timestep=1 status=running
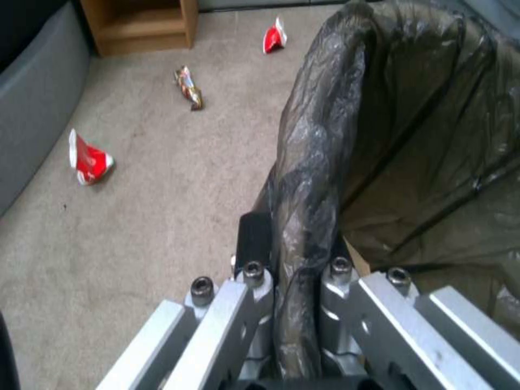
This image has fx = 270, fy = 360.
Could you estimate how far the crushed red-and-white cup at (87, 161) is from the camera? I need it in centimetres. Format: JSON {"answer_cm": 72.4}
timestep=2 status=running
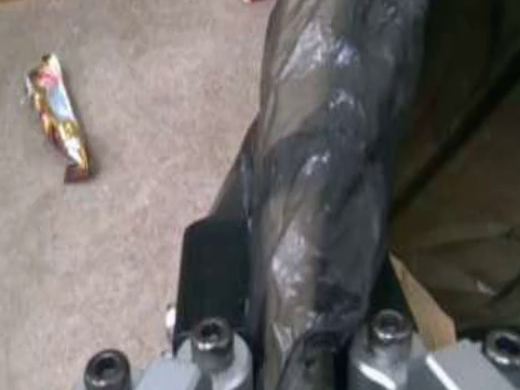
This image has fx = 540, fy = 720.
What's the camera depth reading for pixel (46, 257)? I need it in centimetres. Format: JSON {"answer_cm": 65.4}
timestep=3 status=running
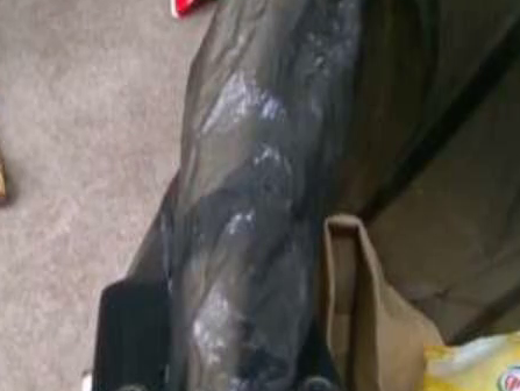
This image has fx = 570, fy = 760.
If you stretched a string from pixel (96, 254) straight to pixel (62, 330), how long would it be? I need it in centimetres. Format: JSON {"answer_cm": 8.4}
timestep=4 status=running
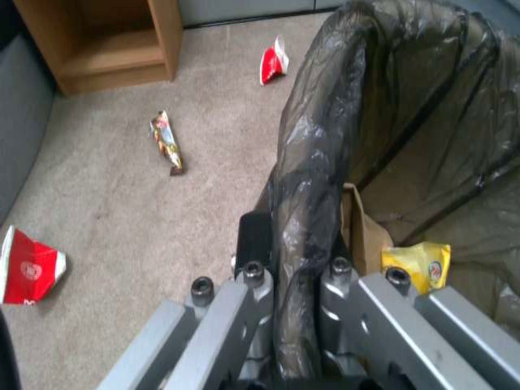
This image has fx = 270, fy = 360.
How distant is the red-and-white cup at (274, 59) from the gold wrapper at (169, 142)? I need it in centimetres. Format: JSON {"answer_cm": 40.5}
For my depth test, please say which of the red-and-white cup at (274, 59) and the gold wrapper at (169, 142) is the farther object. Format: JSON {"answer": "red-and-white cup"}
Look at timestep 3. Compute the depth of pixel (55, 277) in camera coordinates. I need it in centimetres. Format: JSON {"answer_cm": 62.2}
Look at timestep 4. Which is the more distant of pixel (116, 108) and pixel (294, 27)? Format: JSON {"answer": "pixel (294, 27)"}
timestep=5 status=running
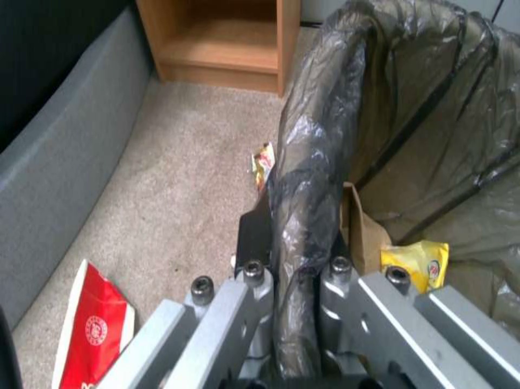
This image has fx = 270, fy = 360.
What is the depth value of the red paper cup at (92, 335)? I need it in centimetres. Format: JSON {"answer_cm": 44.7}
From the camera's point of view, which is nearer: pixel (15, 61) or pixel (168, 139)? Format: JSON {"answer": "pixel (15, 61)"}
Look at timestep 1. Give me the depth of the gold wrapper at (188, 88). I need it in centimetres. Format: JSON {"answer_cm": 92.7}
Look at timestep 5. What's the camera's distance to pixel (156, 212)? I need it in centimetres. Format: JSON {"answer_cm": 60.7}
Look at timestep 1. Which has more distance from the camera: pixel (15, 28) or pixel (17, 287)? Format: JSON {"answer": "pixel (15, 28)"}
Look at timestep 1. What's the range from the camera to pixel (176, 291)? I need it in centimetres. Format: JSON {"answer_cm": 54.7}
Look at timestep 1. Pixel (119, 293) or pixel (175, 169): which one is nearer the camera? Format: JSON {"answer": "pixel (119, 293)"}
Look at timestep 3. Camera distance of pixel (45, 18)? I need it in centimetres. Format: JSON {"answer_cm": 90.4}
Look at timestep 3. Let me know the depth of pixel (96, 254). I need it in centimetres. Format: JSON {"answer_cm": 64.3}
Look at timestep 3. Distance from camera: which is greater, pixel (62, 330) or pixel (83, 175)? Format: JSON {"answer": "pixel (83, 175)"}
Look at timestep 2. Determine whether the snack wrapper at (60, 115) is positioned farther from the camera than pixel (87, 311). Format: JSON {"answer": true}
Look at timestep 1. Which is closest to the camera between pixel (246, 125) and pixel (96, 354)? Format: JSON {"answer": "pixel (96, 354)"}
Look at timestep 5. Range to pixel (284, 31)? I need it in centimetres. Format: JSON {"answer_cm": 67.3}
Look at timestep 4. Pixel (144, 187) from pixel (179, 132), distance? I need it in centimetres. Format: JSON {"answer_cm": 17.4}
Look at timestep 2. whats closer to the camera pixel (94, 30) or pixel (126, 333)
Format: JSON {"answer": "pixel (126, 333)"}
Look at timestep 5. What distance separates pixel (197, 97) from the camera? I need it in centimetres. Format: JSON {"answer_cm": 79.1}
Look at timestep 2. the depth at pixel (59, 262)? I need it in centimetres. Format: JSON {"answer_cm": 64.9}
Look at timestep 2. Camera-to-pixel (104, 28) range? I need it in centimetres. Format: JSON {"answer_cm": 89.9}
